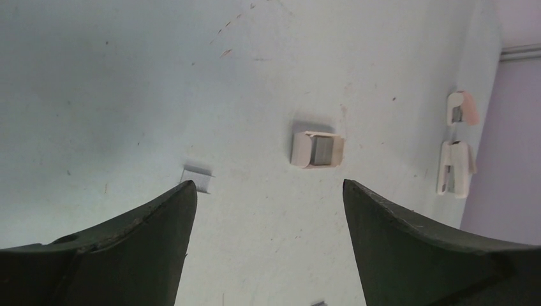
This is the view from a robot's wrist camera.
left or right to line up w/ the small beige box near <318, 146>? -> right
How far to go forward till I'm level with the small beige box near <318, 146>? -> ~92 millimetres
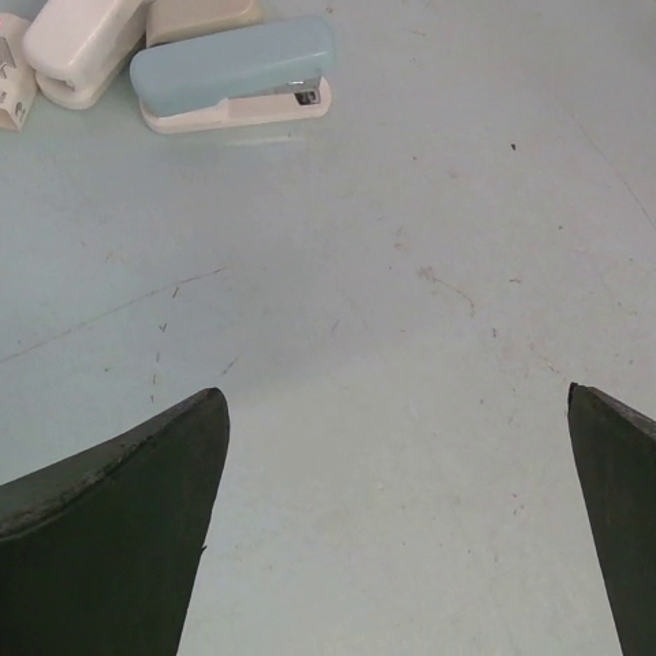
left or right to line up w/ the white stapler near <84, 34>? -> left
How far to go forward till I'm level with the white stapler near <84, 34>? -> ~211 millimetres
